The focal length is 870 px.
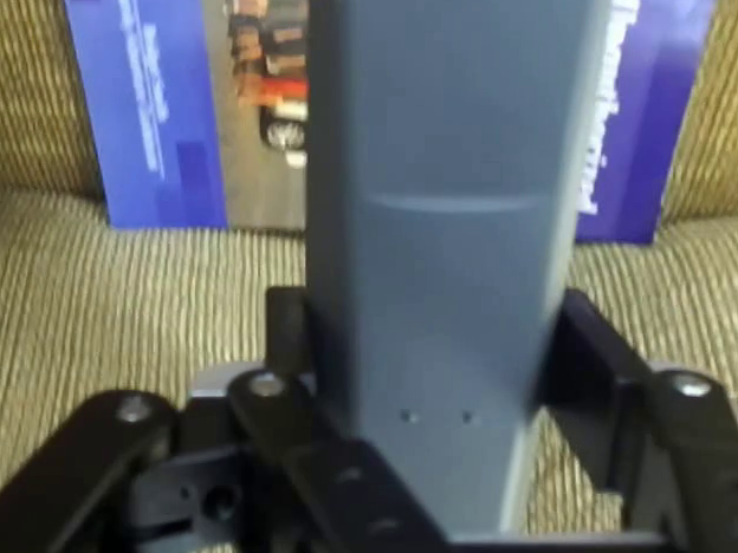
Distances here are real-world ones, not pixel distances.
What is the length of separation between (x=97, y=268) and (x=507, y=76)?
0.871 feet

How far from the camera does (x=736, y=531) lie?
3.71 inches

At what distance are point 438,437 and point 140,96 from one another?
226 mm

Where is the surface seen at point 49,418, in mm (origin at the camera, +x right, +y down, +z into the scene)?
(-119, 53, 314)

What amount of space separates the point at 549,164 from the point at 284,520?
67mm

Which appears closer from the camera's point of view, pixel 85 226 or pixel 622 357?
pixel 622 357

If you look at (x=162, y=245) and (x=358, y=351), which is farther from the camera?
(x=162, y=245)

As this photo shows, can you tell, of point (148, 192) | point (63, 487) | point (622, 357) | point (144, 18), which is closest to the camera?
point (63, 487)

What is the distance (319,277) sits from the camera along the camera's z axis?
147 mm

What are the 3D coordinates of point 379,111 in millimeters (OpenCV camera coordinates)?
(1, -24, 127)

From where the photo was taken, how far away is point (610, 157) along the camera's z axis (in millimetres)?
337

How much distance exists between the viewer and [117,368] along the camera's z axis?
330mm

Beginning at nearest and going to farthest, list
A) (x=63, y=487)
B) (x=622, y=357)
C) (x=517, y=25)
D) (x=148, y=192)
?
(x=63, y=487)
(x=517, y=25)
(x=622, y=357)
(x=148, y=192)

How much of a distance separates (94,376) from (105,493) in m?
0.240

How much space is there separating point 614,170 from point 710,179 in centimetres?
3.8

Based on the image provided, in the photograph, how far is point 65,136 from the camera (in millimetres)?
348

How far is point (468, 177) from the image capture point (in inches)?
5.27

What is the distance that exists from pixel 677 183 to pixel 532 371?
0.221 m

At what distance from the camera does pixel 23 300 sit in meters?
0.341

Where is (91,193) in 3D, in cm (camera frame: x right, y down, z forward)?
(-12.2, -3.7, 36.9)

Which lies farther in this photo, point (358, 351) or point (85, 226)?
point (85, 226)

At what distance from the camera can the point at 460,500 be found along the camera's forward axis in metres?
0.167

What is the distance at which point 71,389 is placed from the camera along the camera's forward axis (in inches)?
12.66
